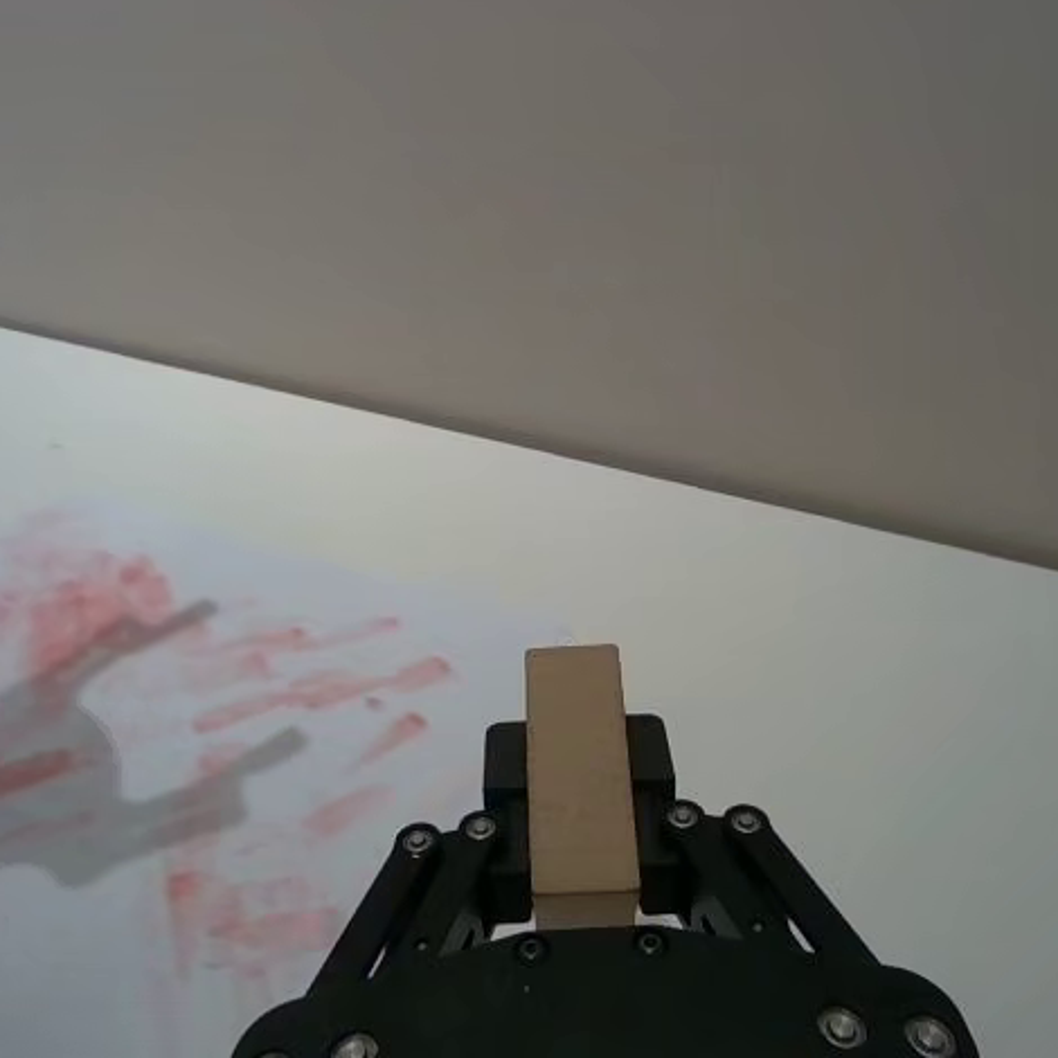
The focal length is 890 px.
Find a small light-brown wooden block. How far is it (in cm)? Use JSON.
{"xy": [581, 798], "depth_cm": 14.3}
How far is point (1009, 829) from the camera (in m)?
0.29
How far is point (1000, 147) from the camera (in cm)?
30.2
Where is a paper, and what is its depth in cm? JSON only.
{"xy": [136, 764], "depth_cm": 32.1}
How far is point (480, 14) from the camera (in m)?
0.37
